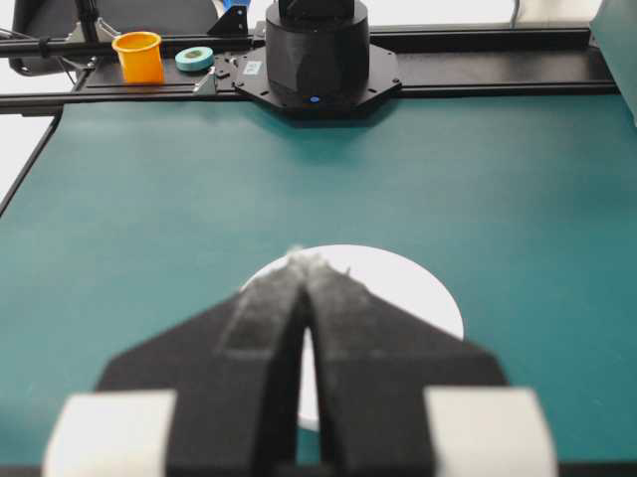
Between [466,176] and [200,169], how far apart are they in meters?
0.279

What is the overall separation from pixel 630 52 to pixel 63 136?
2.180ft

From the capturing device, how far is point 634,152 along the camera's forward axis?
70.0cm

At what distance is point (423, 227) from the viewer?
60.3 cm

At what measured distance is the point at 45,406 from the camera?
0.453m

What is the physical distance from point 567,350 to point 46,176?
0.534m

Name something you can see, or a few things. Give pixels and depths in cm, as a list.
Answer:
- bowl (417, 288): 45.9 cm
- orange cup (139, 56): 81.7 cm

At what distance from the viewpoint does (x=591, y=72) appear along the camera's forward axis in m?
0.851

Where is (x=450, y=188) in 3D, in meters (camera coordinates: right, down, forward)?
(0.137, -0.060, 0.653)

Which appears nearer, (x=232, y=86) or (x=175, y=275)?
(x=175, y=275)

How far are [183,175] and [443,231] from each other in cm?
27.6

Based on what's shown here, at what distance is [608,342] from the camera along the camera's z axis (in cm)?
48.9

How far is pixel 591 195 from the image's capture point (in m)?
0.639

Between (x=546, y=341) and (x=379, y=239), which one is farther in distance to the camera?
(x=379, y=239)

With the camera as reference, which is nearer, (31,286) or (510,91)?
(31,286)

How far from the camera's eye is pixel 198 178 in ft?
2.216

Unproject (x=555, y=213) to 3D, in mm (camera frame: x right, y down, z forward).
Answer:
(230, -33, 617)

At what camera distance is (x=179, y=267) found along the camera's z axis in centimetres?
56.5
